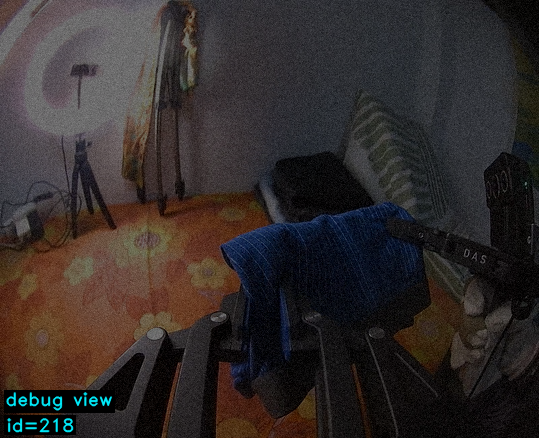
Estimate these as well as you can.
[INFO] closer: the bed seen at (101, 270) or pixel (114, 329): pixel (114, 329)
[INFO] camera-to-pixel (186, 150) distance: 47.4 cm
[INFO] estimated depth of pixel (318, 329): 6.9 cm
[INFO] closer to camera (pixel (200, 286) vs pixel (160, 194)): pixel (200, 286)
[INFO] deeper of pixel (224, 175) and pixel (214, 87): pixel (224, 175)
